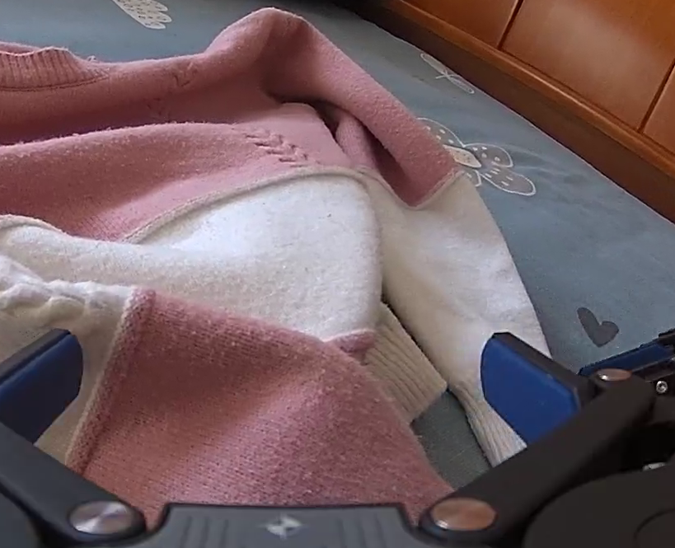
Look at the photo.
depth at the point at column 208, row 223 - 0.24 m.
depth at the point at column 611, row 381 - 0.10 m.
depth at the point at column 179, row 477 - 0.15 m.
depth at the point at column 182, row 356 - 0.16 m.
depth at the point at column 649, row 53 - 0.73 m.
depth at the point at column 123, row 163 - 0.26 m.
